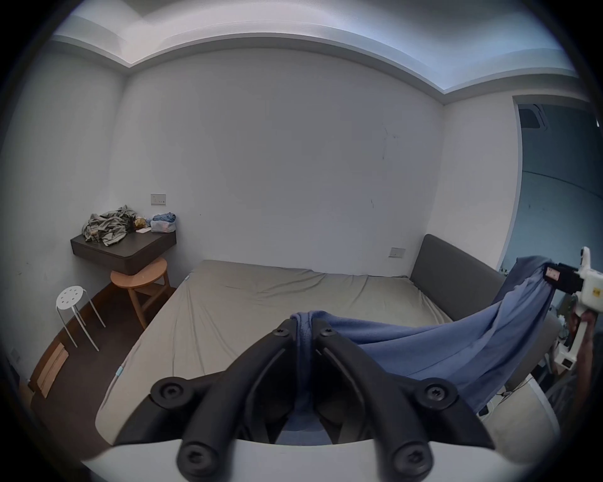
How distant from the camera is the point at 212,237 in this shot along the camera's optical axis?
1.35 m

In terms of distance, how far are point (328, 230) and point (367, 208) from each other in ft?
1.23

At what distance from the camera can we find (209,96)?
958 mm

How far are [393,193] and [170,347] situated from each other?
181.0 cm

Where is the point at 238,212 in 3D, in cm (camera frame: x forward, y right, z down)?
(130.5, -48.5, -22.1)

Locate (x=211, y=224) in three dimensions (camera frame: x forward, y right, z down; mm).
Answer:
(1316, -722, -136)

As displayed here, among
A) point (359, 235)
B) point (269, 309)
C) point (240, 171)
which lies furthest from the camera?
point (359, 235)

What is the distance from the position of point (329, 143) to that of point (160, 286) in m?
1.72

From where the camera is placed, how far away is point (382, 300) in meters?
1.23

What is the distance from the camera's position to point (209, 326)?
0.78 metres

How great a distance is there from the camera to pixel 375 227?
1.44m

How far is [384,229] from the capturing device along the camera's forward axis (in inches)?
57.20

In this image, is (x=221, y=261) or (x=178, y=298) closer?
(x=178, y=298)

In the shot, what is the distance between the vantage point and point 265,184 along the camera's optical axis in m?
1.25

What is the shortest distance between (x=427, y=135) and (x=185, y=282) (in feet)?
7.66

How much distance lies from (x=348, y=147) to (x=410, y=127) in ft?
2.16

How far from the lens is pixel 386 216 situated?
1413 millimetres

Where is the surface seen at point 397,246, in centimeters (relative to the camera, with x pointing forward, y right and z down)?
(152.6, 89.9, 4.7)

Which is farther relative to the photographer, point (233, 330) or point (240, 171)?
point (240, 171)

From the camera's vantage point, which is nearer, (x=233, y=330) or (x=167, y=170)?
(x=233, y=330)

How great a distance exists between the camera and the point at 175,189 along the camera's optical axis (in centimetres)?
118.0

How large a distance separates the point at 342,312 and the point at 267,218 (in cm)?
85.7

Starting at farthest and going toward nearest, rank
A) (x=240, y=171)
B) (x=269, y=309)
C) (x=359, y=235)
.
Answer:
(x=359, y=235), (x=240, y=171), (x=269, y=309)
